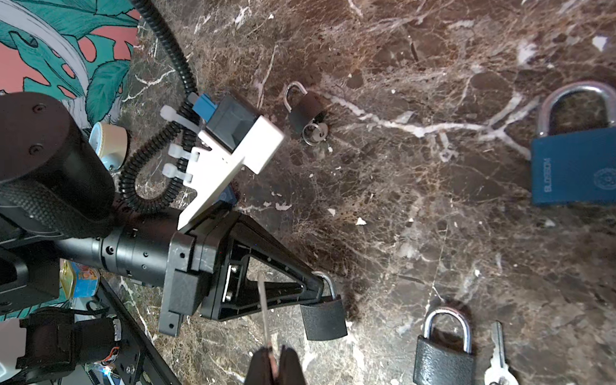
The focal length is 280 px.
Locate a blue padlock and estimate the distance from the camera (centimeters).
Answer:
[585,170], 16.2 centimeters

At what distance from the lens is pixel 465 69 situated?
0.215 m

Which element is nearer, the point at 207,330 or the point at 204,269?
the point at 204,269

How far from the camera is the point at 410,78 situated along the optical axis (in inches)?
9.27

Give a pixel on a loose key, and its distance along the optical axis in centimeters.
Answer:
(501, 371), 17.4 centimeters

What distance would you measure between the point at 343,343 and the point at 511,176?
161 mm

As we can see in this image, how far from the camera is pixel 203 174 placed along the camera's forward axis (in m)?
0.180

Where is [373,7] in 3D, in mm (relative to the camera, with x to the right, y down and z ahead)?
(56, -154, 266)

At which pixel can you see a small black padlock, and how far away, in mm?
[322, 319], 208 mm

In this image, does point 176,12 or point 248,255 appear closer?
point 248,255

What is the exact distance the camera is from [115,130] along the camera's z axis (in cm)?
52.8

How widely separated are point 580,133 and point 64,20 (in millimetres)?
822

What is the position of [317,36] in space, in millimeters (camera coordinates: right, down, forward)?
(7, -149, 297)

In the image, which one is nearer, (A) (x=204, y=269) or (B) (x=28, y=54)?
(A) (x=204, y=269)

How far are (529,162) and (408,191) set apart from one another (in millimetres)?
69

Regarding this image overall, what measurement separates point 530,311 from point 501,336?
0.80 inches

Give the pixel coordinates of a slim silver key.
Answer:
[264,313]

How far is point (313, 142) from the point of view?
10.84 inches

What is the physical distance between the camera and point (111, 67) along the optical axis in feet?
2.050

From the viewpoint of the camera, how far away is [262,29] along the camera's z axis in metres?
0.350

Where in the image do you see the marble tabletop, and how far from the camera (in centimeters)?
[414, 228], 21.5 centimeters

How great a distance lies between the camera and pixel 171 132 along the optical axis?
17.8 cm
